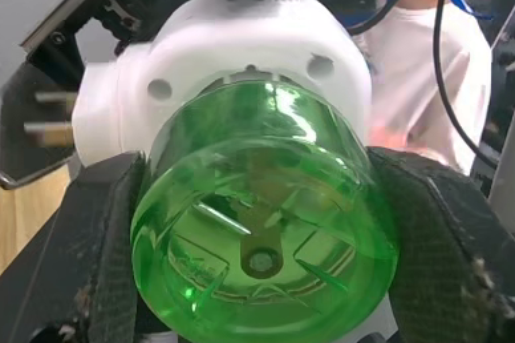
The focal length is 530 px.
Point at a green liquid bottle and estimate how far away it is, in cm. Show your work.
Pixel: (266, 245)
Endpoints: (133, 251), (378, 189)
Span in pixels = √((378 − 133)² + (251 − 189)²) = 253 px
True span ≈ 4.0 cm
Distance = focal length × true span / span in pixels = 530 × 4.0 / 253 = 8.4 cm
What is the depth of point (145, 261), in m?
0.08
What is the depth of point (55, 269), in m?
0.06
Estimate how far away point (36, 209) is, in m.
0.45
